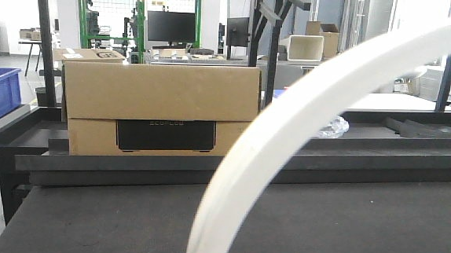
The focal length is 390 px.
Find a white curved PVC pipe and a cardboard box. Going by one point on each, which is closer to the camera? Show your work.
White curved PVC pipe: pixel (338, 82), depth ≈ 8.0 cm
Cardboard box: pixel (148, 110), depth ≈ 92.2 cm
Depths: 8.0 < 92.2
Answer: white curved PVC pipe
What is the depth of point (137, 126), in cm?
93.1
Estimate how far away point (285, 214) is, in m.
0.848
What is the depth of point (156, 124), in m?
0.936
